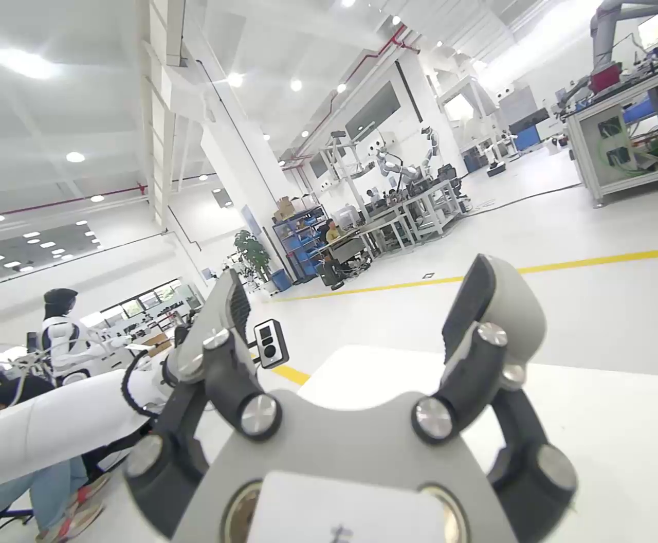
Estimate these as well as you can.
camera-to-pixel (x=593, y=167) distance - 2.13 meters
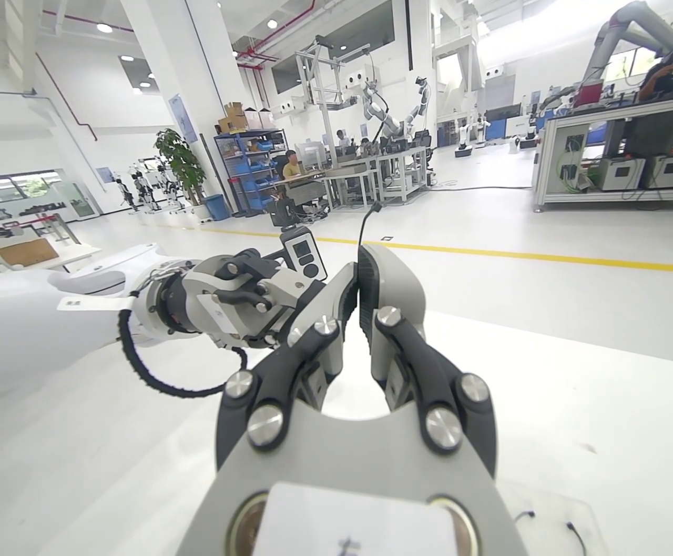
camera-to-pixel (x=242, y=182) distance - 4.67 meters
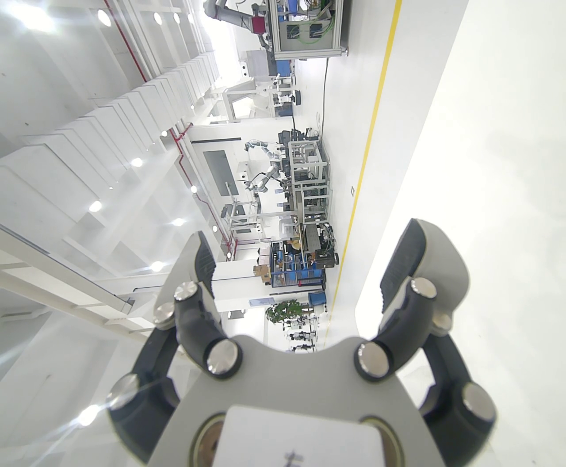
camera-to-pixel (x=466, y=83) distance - 0.24 meters
